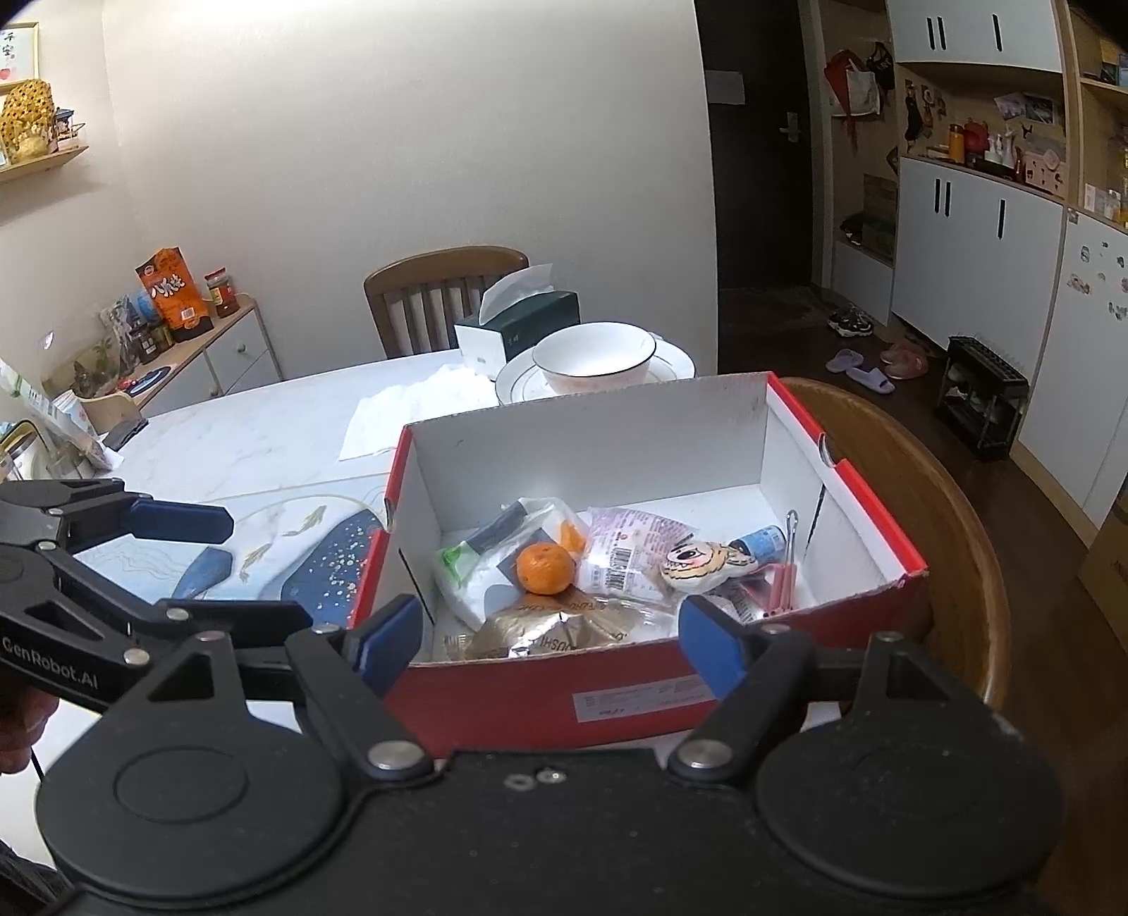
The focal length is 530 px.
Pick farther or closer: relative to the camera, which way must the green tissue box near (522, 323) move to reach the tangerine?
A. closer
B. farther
A
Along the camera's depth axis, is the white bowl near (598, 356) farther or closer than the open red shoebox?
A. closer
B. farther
B
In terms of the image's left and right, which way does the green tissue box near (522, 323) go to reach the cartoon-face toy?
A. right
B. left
A
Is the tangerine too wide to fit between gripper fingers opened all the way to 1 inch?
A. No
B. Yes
B
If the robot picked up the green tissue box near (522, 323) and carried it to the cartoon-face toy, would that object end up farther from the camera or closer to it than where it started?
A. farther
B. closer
B
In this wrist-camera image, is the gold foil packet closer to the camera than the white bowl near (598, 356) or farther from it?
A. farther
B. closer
B
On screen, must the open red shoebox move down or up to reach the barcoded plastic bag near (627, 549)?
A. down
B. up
B
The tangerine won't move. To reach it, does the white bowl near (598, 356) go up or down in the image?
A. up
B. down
B
